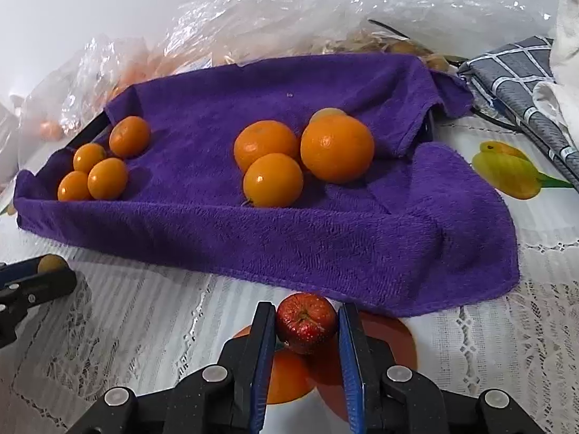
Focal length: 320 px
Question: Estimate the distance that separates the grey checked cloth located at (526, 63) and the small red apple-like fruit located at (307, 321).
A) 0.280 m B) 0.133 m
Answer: A)

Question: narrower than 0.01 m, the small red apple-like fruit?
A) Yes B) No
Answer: B)

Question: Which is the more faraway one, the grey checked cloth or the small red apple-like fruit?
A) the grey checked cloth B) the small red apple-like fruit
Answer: A)

